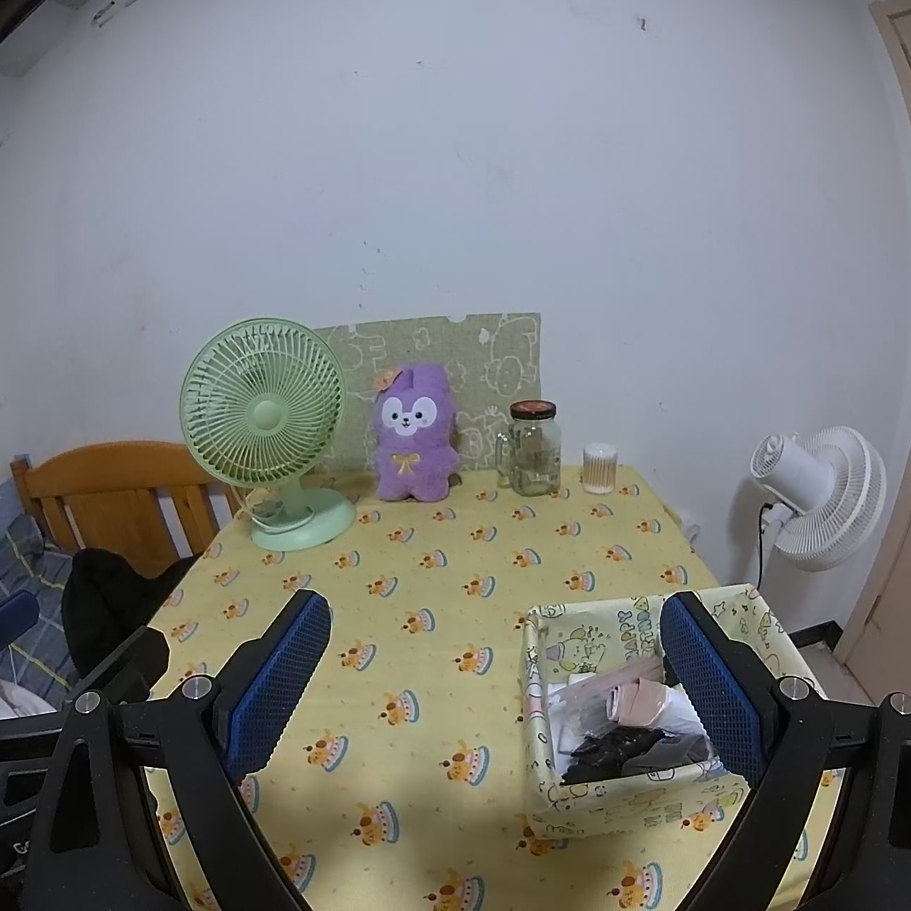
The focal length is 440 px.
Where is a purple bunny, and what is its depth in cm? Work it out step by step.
Location: (415, 437)
Edges: (413, 365), (418, 500)
Span in pixels = sqrt((418 - 413)**2 + (500 - 365)**2) = 135 px
Real span ~ 22.1 cm
Distance from the camera = focal length * real span / span in pixels = 440 * 22.1 / 135 = 72.0 cm
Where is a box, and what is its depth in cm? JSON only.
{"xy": [612, 805], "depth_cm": 18.0}
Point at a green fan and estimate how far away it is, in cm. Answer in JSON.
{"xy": [264, 422], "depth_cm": 45.5}
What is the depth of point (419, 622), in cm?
43.9
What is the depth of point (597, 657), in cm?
32.4
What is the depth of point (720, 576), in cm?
93.7
